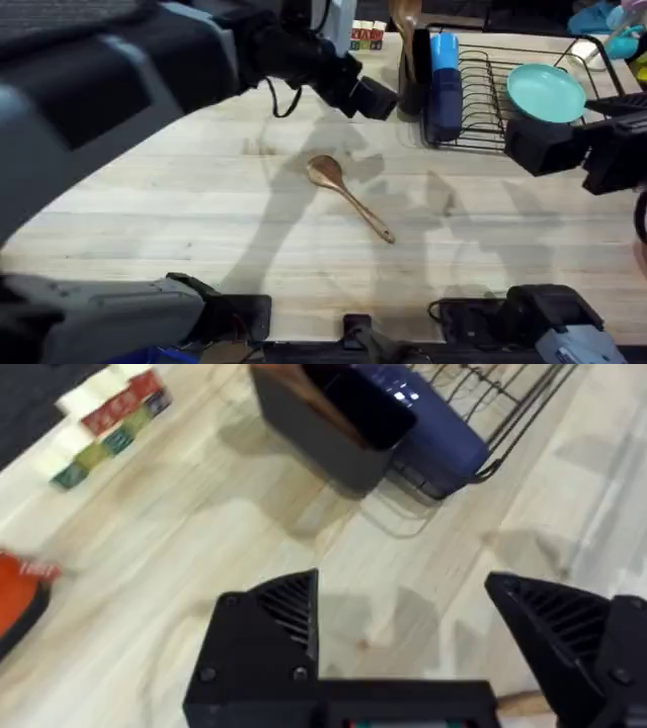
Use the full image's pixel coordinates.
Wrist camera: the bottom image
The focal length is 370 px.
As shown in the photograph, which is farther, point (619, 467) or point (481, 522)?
point (619, 467)

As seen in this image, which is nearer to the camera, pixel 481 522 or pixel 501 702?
pixel 501 702

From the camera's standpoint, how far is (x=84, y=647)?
33.6 cm

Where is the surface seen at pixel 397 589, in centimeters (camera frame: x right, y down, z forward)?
(7.9, 4.2, 38.1)

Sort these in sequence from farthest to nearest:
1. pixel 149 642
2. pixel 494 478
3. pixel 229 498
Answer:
1. pixel 494 478
2. pixel 229 498
3. pixel 149 642

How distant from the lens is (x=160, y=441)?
39.9 cm

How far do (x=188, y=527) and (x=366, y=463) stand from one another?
0.637 feet

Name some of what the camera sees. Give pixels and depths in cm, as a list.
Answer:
- black utensil holder (334,430): 28.3 cm
- orange pouch (21,592): 30.8 cm

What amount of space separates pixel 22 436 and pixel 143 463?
1.30m

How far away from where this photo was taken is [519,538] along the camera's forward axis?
0.41 m

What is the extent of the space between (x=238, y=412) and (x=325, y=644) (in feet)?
0.90

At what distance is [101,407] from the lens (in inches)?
13.48

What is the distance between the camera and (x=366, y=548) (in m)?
0.39

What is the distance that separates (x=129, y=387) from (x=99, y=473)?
9.4 cm

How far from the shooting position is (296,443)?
13.80 inches

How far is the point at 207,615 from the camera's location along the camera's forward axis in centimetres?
35.4

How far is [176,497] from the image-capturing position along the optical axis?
383mm

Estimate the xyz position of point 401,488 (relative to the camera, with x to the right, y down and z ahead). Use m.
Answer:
(0.091, -0.069, 0.413)
